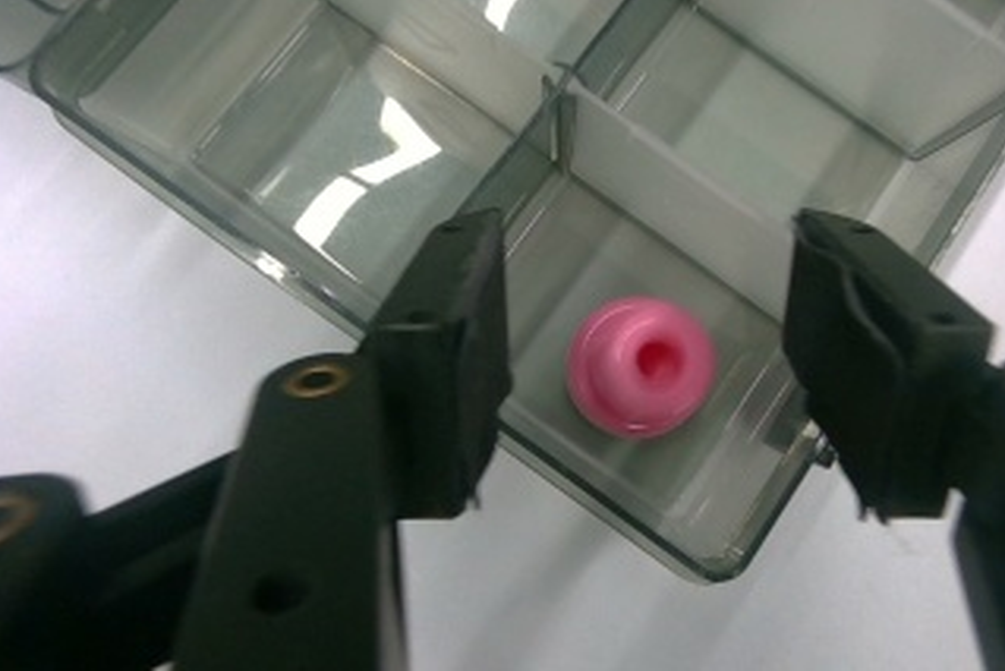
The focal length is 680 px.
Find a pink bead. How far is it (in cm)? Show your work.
Pixel: (641, 351)
Edge pixels: (568, 367), (713, 367)
Apparent size = 713 - 568 = 145 px
Actual size ≈ 2.6 cm
Distance = focal length · actual size / apparent size = 680 · 2.6 / 145 = 12.2 cm
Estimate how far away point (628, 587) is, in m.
0.136
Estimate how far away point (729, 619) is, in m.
0.137
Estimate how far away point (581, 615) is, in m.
0.135
